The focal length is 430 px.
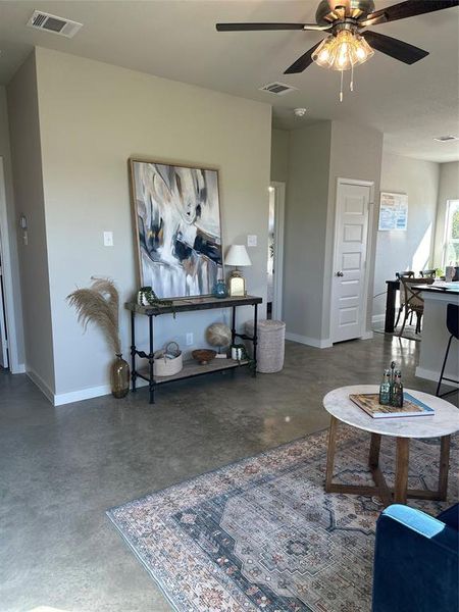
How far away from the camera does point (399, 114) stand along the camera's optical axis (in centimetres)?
489

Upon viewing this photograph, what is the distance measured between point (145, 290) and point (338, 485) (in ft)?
7.19

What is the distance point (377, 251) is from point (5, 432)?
6.22 meters

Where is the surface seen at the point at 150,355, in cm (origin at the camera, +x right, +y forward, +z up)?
(-66, 365, -42)

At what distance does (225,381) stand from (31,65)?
10.2ft

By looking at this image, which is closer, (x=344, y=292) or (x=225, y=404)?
(x=225, y=404)

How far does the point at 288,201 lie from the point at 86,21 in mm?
3518

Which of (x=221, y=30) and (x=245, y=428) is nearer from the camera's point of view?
(x=221, y=30)

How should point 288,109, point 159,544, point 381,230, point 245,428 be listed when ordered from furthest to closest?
point 381,230 > point 288,109 > point 245,428 > point 159,544

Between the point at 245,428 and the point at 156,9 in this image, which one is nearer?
the point at 156,9

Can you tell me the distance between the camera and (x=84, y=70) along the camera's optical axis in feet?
11.2

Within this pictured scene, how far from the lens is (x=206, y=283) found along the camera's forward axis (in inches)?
167

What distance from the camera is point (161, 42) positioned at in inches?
121

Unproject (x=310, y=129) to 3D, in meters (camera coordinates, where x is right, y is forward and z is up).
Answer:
(1.02, 5.45, 2.22)

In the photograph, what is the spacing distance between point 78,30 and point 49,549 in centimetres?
311

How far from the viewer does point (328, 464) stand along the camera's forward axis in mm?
2377

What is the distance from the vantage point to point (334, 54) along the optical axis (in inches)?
90.4

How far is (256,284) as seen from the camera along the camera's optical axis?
4.78 meters

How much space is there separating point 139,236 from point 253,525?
2524 mm

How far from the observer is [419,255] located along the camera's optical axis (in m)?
8.26

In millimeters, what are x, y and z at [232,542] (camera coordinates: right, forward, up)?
(12, 2000, -1088)

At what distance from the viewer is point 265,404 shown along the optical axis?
12.1ft

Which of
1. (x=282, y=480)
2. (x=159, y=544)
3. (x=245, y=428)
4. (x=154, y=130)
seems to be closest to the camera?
(x=159, y=544)
